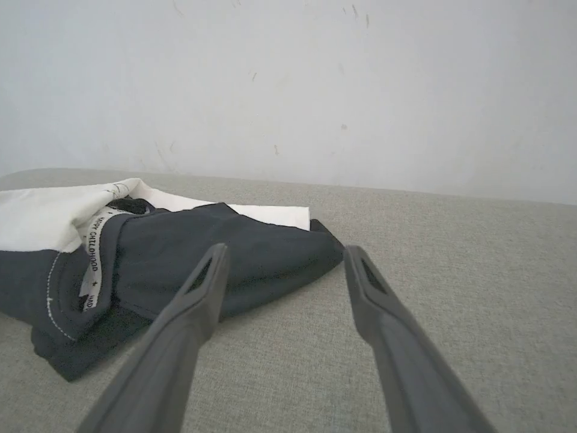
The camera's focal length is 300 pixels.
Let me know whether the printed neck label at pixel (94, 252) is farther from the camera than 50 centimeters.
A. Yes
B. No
B
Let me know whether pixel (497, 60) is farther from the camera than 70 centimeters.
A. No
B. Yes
A
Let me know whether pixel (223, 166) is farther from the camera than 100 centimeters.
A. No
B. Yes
A
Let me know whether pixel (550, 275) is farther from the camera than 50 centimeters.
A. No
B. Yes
A
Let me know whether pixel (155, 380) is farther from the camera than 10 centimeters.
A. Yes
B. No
B
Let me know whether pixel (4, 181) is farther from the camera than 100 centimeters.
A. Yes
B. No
B
